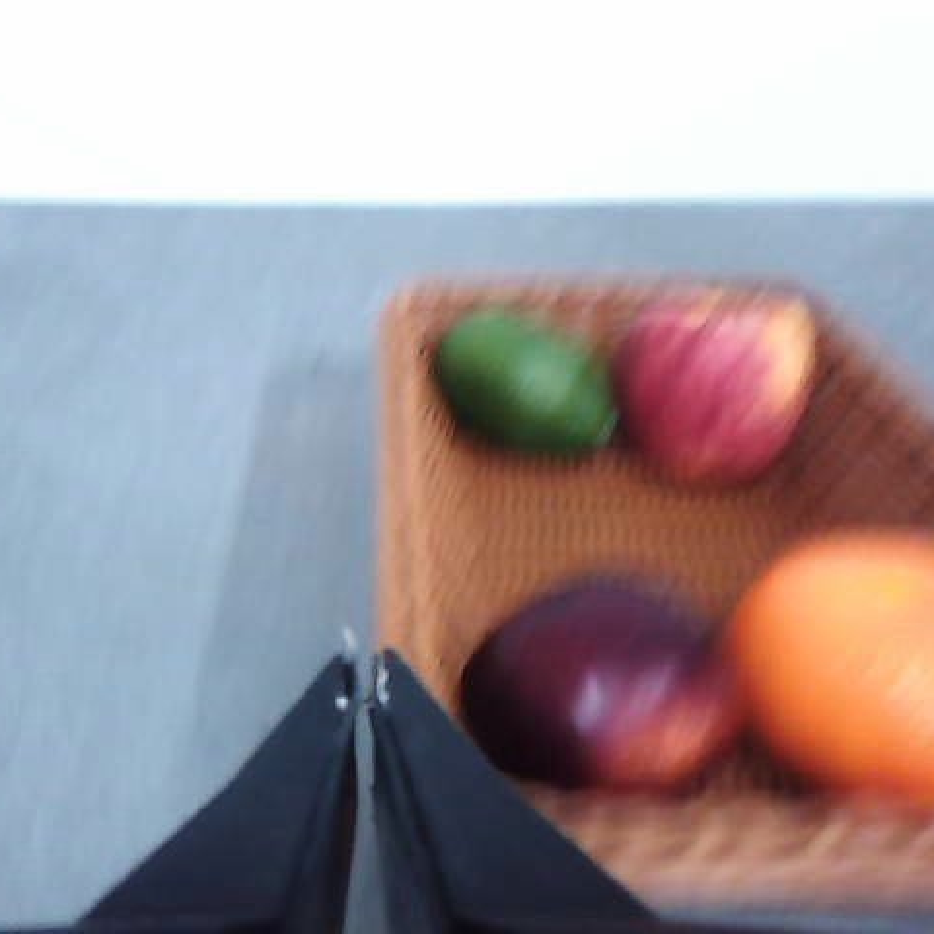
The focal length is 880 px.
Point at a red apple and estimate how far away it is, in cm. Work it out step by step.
Location: (713, 368)
Opposite edges: (715, 290), (715, 479)
Span in pixels = 479 − 290 = 189 px
Real span ≈ 7.7 cm
Depth = focal length × real span ÷ span in pixels = 880 × 7.7 ÷ 189 = 35.9 cm
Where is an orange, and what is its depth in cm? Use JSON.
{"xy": [847, 643], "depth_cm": 21.5}
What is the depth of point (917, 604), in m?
0.219
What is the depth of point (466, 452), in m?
0.381
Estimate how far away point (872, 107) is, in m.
0.679
